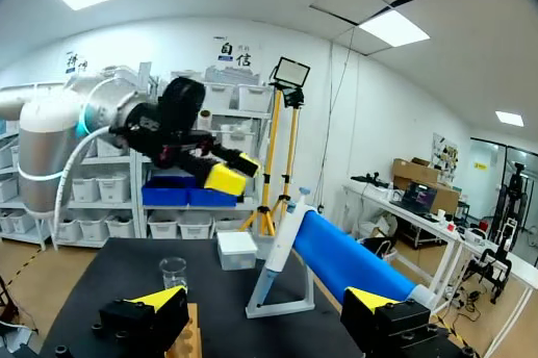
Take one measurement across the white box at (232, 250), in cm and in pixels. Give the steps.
Actual size ≈ 11.3 cm
Edge pixels: (218, 250), (257, 250)
Apparent size = 257 − 218 = 39 px
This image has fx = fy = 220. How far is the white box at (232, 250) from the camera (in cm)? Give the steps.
Depth = focal length × actual size ÷ apparent size = 220 × 11.3 ÷ 39 = 63.7 cm
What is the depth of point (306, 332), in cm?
41.6
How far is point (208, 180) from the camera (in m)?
0.214
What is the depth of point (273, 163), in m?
2.412
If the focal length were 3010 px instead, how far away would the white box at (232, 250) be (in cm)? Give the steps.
Depth = focal length × actual size ÷ apparent size = 3010 × 11.3 ÷ 39 = 872.1 cm
